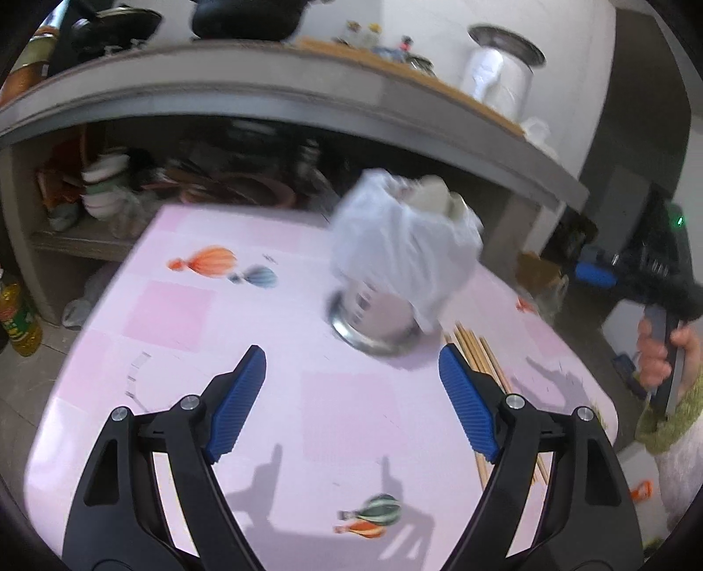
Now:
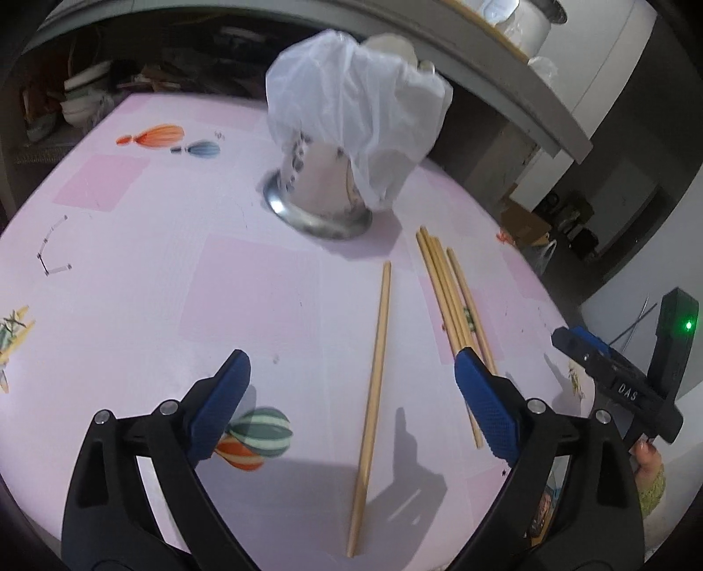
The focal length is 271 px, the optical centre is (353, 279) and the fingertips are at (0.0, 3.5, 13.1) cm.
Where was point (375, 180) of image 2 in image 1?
[429, 314]
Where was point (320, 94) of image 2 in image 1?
[385, 255]
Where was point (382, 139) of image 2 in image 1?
[439, 290]
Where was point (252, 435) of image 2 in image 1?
[374, 514]
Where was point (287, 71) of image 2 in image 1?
[354, 234]
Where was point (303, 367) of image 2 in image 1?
[398, 462]
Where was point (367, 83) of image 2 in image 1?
[424, 246]
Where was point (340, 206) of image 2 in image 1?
[399, 331]
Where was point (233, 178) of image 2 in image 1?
[298, 307]
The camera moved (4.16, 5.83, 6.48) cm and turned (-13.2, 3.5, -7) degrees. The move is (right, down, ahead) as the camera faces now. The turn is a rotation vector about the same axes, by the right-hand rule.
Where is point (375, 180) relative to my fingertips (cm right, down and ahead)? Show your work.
In image 1: (429, 314)
Lens distortion: too large to triangulate
Depth by eye: about 19.4 cm
Right of the camera: about 1.6 cm
Down from the camera: about -7.5 cm
Offset = (right, down, depth) - fingertips = (1.6, -7.5, 19.4) - (0.0, 3.5, 13.1) = (1.6, -11.0, 6.3) cm
Would closing now pinch that exact spot? no
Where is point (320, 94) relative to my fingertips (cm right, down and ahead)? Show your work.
In image 1: (385, 255)
Lens distortion: too large to triangulate
Depth by eye: about 15.0 cm
Right of the camera: about -2.2 cm
Down from the camera: about -12.5 cm
Offset = (right, down, depth) - fingertips = (-2.2, -12.5, 15.0) - (0.0, 3.5, 13.1) = (-2.2, -16.0, 1.9) cm
Would closing now pinch that exact spot? no
